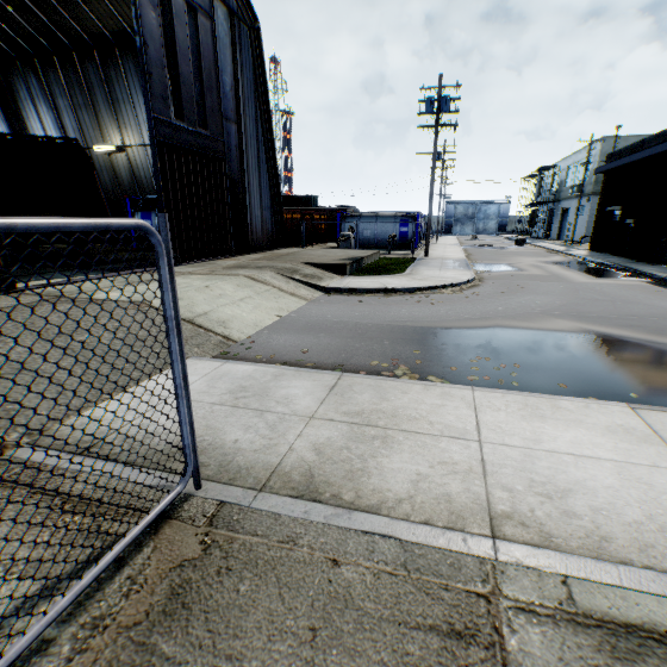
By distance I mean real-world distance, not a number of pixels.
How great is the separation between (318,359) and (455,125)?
68.4 ft

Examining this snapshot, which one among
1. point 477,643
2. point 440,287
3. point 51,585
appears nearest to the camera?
point 477,643

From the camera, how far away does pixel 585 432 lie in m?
4.08

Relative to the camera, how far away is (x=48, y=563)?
2.49 meters

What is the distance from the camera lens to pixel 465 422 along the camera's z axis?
4.30 metres

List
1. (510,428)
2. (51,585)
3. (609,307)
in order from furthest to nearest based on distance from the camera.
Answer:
(609,307)
(510,428)
(51,585)

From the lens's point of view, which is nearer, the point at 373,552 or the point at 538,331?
the point at 373,552

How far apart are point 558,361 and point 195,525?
257 inches

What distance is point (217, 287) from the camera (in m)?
10.5

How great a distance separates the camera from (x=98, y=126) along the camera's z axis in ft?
79.6

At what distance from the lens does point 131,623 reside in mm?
2109

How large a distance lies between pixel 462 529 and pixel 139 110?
2792 centimetres

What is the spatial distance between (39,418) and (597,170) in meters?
34.5

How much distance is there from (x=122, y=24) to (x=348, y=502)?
1059 inches

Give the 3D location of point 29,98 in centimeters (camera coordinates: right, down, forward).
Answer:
(-1907, -1468, 2472)

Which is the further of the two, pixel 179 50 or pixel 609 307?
pixel 179 50

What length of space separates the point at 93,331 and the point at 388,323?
614 cm

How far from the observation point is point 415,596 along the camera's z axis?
7.42 feet

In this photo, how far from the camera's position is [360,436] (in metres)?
4.01

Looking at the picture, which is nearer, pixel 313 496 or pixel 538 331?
pixel 313 496

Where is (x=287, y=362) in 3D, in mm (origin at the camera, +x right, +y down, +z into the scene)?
(-809, 529, 6726)

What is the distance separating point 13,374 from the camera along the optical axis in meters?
4.92

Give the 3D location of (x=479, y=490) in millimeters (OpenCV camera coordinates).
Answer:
(1246, 1342, 3188)
